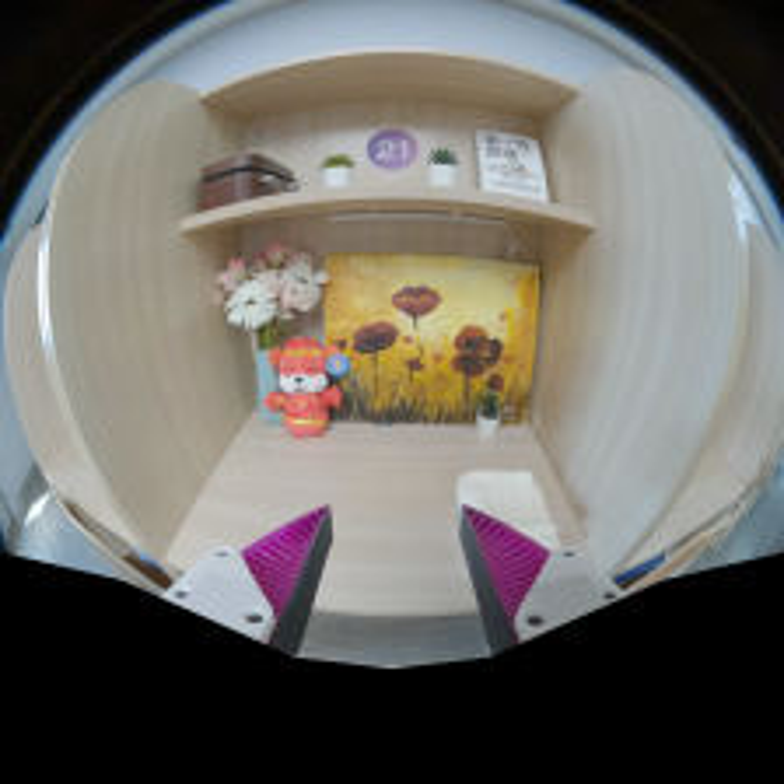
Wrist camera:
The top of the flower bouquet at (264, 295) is 410 mm above the work surface.
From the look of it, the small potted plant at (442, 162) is 410 mm from the camera.
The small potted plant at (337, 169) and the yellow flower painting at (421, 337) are 398 mm apart.
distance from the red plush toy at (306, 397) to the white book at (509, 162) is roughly 685 mm
